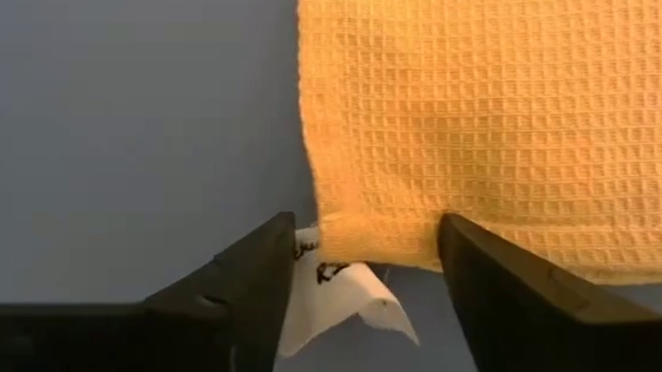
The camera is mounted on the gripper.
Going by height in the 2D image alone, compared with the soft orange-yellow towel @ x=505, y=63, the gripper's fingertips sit lower.
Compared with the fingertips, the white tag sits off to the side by 1.0 cm to the left.
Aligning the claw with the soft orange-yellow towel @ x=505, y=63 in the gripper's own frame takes 3.8 cm to the right and 4.4 cm up.
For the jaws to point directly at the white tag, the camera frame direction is down.
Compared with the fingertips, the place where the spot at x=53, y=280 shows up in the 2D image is lower.
